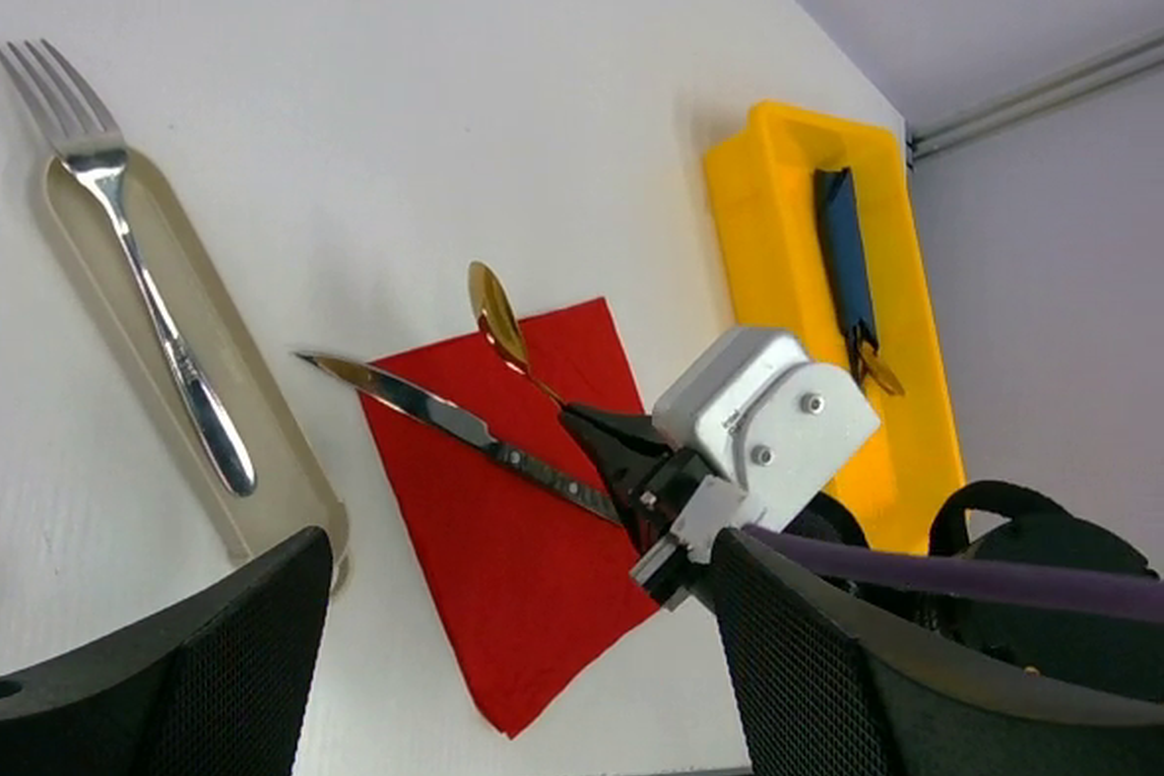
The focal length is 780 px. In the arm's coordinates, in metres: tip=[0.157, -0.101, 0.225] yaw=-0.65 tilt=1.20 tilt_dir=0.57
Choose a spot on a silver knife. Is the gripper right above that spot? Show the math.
Silver knife: pixel (390, 388)
Spot straight below the gripper: (171, 584)
Error right in the image ≈ 0.093 m
Error up in the image ≈ 0.097 m
Image right, in the arm's axes = (cos(yaw), sin(yaw)) = (cos(-0.65), sin(-0.65)) = (0.796, -0.605)
Image up, in the arm's axes = (-sin(yaw), cos(yaw)) = (0.605, 0.796)
Move = error right × image right + error up × image up = 0.093 × (0.796, -0.605) + 0.097 × (0.605, 0.796) = (0.133, 0.021) m
New position = tip + move = (0.157, -0.101) + (0.133, 0.021) = (0.290, -0.080) m
Length of the move = √(0.133² + 0.021²) = 0.135 m
Lined up (within 0.02 m)? 0.135 ≥ 0.02, so no
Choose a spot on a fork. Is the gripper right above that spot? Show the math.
Fork: pixel (71, 117)
Spot straight below the gripper: (171, 584)
Error right in the image ≈ -0.056 m
Error up in the image ≈ 0.174 m
Image right, in the arm's axes = (cos(yaw), sin(yaw)) = (cos(-0.65), sin(-0.65)) = (0.796, -0.605)
Image up, in the arm's axes = (-sin(yaw), cos(yaw)) = (0.605, 0.796)
Move = error right × image right + error up × image up = -0.056 × (0.796, -0.605) + 0.174 × (0.605, 0.796) = (0.061, 0.172) m
New position = tip + move = (0.157, -0.101) + (0.061, 0.172) = (0.218, 0.071) m
Length of the move = √(0.061² + 0.172²) = 0.182 m
Lined up (within 0.02 m)? 0.182 ≥ 0.02, so no
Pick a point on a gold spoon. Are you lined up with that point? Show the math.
Gold spoon: pixel (497, 320)
Spot straight below the gripper: (171, 584)
Error right in the image ≈ 0.098 m
Error up in the image ≈ 0.111 m
Image right, in the arm's axes = (cos(yaw), sin(yaw)) = (cos(-0.65), sin(-0.65)) = (0.796, -0.605)
Image up, in the arm's axes = (-sin(yaw), cos(yaw)) = (0.605, 0.796)
Move = error right × image right + error up × image up = 0.098 × (0.796, -0.605) + 0.111 × (0.605, 0.796) = (0.145, 0.029) m
New position = tip + move = (0.157, -0.101) + (0.145, 0.029) = (0.302, -0.072) m
Length of the move = √(0.145² + 0.029²) = 0.148 m
Lined up (within 0.02 m)? 0.148 ≥ 0.02, so no
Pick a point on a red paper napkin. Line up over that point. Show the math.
Red paper napkin: pixel (526, 574)
Spot straight below the gripper: (171, 584)
Error right in the image ≈ 0.186 m
Error up in the image ≈ 0.010 m
Image right, in the arm's axes = (cos(yaw), sin(yaw)) = (cos(-0.65), sin(-0.65)) = (0.796, -0.605)
Image up, in the arm's axes = (-sin(yaw), cos(yaw)) = (0.605, 0.796)
Move = error right × image right + error up × image up = 0.186 × (0.796, -0.605) + 0.010 × (0.605, 0.796) = (0.154, -0.105) m
New position = tip + move = (0.157, -0.101) + (0.154, -0.105) = (0.311, -0.206) m
Length of the move = √(0.154² + (-0.105)²) = 0.186 m
Lined up already (within 0.02 m)? 0.186 ≥ 0.02, so no
